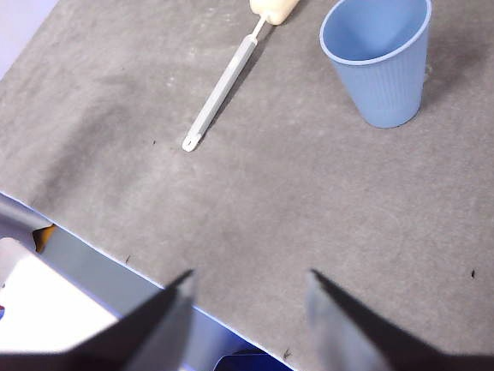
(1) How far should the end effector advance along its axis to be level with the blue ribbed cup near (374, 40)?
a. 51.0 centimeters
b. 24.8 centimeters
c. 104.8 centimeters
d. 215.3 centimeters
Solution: b
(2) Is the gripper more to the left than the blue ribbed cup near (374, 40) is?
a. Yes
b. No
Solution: a
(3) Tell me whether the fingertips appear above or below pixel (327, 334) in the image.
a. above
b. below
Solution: a
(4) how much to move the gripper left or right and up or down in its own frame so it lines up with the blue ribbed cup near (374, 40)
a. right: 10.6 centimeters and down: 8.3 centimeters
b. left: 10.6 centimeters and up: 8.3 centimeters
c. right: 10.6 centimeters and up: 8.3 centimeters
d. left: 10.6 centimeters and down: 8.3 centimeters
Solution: c
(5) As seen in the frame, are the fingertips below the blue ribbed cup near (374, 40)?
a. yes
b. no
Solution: a
